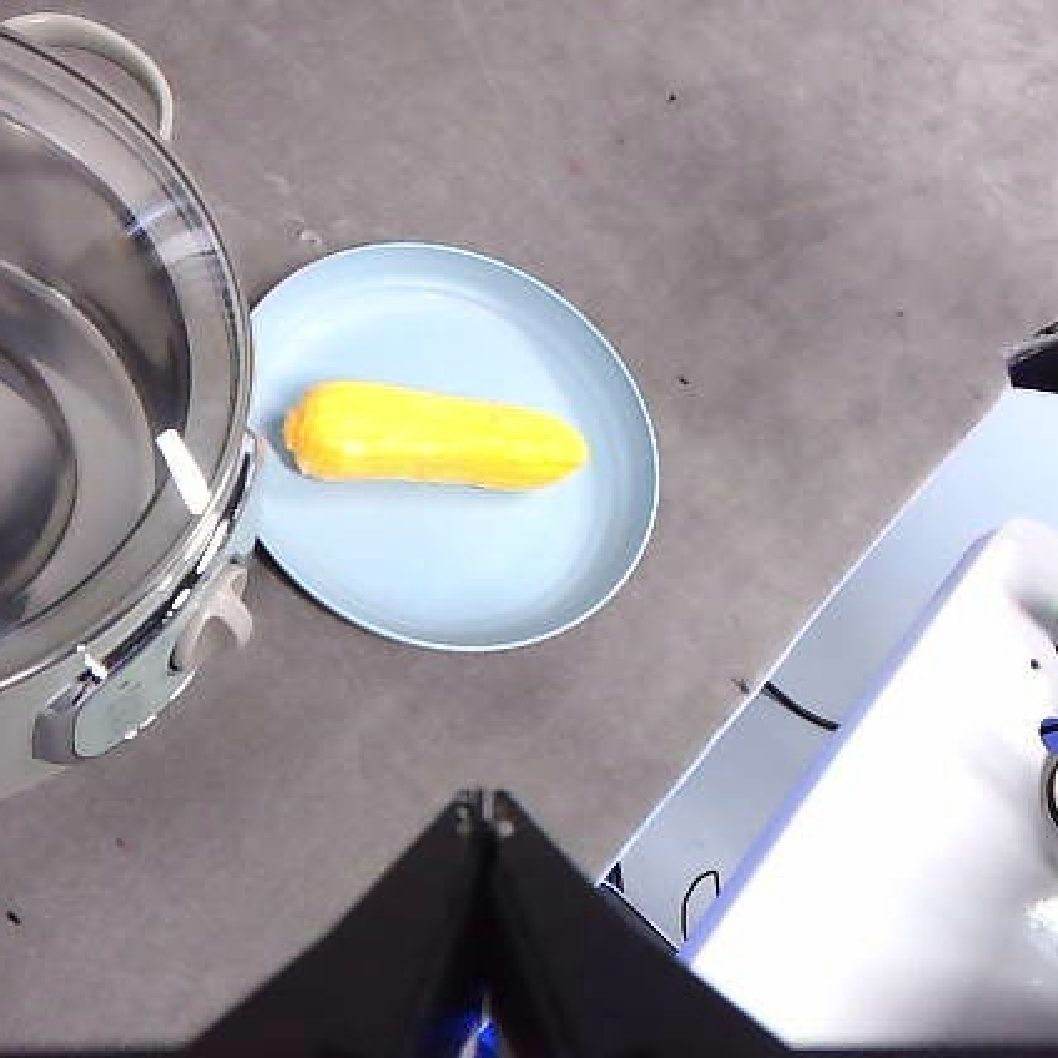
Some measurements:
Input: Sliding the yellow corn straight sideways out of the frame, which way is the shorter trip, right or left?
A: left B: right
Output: A
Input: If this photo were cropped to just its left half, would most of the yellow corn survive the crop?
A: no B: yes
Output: B
